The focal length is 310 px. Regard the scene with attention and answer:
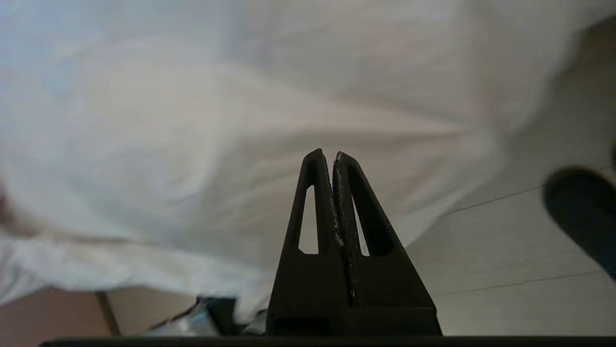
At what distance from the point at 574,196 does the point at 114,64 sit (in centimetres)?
82.5

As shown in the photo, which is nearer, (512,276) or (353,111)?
(353,111)

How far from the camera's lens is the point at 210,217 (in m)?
0.267

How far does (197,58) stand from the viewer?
0.721ft

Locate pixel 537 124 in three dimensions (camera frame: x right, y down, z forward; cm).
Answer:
(50.2, -11.1, 67.8)

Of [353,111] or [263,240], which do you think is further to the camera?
[263,240]

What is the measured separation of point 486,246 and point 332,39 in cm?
77.9

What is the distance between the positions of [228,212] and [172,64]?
12.3cm

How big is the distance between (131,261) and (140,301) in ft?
4.196

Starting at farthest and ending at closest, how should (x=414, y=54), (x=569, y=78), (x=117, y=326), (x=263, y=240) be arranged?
(x=117, y=326) > (x=569, y=78) > (x=263, y=240) > (x=414, y=54)

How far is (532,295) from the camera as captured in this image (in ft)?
2.520

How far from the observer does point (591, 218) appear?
0.622m

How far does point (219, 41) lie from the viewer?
20.8cm

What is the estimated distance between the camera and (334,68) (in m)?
0.204

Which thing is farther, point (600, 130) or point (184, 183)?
point (600, 130)

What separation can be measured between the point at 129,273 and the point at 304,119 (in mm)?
426

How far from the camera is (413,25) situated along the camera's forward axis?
0.607ft

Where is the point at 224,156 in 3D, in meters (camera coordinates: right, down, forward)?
(-0.065, -0.014, 0.237)

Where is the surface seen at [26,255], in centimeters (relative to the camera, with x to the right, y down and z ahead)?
(-43.9, 12.5, 47.9)

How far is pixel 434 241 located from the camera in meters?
0.834

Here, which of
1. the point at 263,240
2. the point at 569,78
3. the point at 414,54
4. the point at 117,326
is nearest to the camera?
the point at 414,54

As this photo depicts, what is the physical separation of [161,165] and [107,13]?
12.3 cm

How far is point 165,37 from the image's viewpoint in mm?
223
